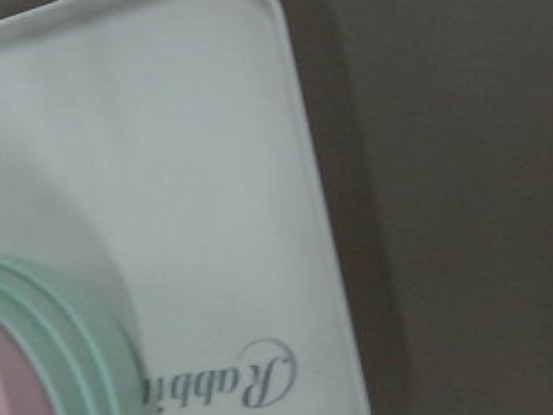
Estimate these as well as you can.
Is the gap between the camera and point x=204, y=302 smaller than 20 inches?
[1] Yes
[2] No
[1] Yes
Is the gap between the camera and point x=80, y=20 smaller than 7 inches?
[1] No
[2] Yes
[1] No
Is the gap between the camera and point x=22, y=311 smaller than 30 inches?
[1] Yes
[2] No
[1] Yes
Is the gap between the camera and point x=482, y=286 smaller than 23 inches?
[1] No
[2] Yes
[2] Yes
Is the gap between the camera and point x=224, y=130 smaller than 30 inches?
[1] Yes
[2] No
[1] Yes
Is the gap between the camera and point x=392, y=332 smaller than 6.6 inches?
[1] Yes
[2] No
[2] No
